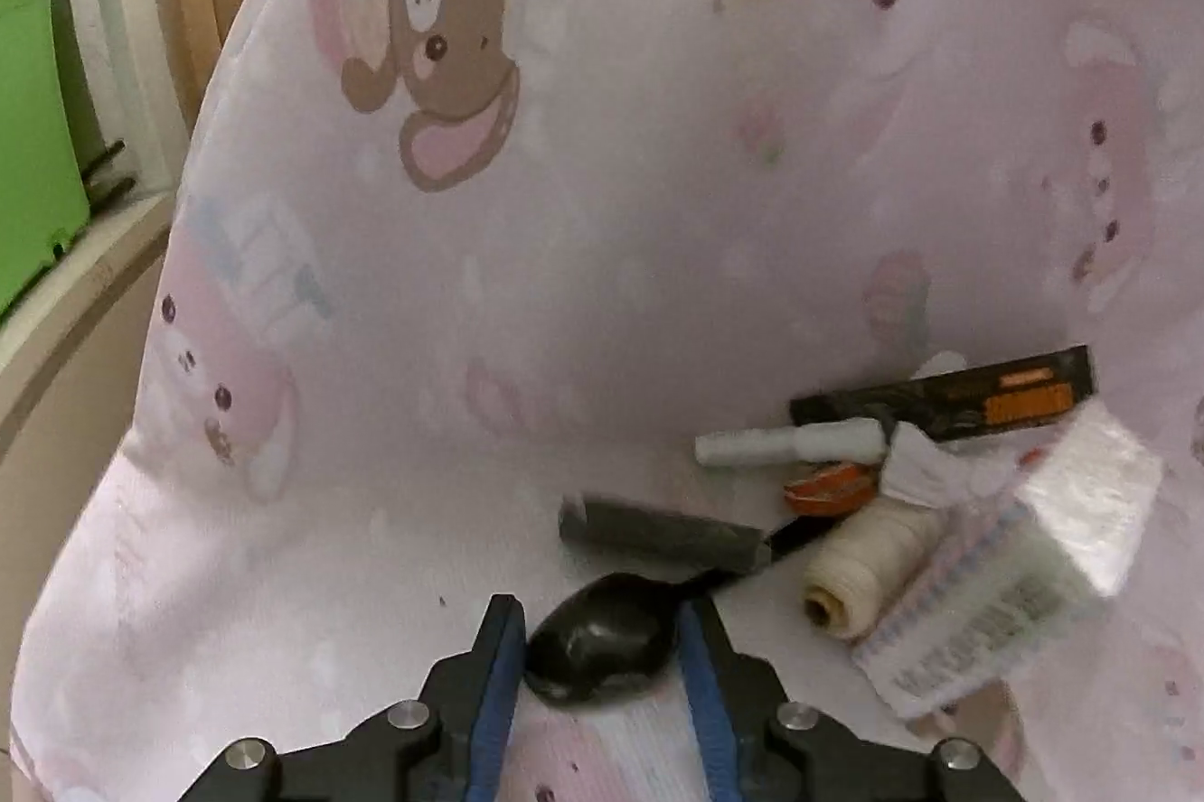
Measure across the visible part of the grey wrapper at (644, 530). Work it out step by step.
True size ≈ 5.3 cm
Endpoints: (560, 515), (771, 554)
Apparent size = √((771 − 560)² + (554 − 515)²) = 215 px
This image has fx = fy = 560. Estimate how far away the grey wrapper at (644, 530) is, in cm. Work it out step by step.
Distance from the camera = focal length × true size ÷ apparent size = 560 × 5.3 ÷ 215 = 13.8 cm
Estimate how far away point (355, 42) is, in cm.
9.0
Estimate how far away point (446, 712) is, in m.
0.081
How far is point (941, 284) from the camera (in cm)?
12.3
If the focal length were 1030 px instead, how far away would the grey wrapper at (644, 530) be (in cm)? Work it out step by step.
Distance from the camera = focal length × true size ÷ apparent size = 1030 × 5.3 ÷ 215 = 25.4 cm
